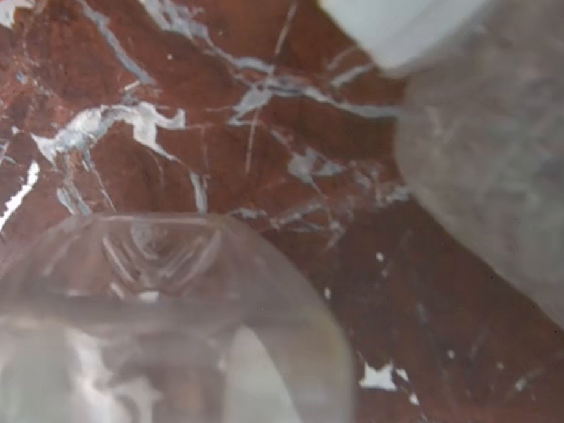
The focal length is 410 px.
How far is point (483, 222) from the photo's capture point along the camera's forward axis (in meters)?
0.11

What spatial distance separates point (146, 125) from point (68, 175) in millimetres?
26

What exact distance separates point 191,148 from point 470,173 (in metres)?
0.06

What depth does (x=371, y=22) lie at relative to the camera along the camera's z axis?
0.305ft

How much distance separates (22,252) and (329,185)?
0.09 metres

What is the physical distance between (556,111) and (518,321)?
9.2 centimetres

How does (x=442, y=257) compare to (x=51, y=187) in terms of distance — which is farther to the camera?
(x=442, y=257)

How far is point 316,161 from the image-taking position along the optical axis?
13.1 cm

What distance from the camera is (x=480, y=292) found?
15.5cm

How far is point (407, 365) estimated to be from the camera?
150mm

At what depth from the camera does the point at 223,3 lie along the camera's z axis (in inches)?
4.61

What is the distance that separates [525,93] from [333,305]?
71 mm

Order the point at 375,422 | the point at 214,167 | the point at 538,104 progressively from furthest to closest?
the point at 375,422
the point at 214,167
the point at 538,104

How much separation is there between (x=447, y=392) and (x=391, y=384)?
0.76 inches

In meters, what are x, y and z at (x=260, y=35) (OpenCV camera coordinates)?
(-0.008, -0.045, 0.122)

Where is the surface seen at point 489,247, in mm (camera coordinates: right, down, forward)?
(44, 8, 113)

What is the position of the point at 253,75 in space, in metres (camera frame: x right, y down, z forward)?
(-0.009, -0.035, 0.122)

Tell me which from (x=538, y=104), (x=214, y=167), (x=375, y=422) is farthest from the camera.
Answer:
(x=375, y=422)

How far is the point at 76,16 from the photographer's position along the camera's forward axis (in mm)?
103

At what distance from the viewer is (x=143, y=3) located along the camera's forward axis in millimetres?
109

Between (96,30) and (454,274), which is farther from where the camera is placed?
(454,274)

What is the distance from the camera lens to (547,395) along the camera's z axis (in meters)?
0.17
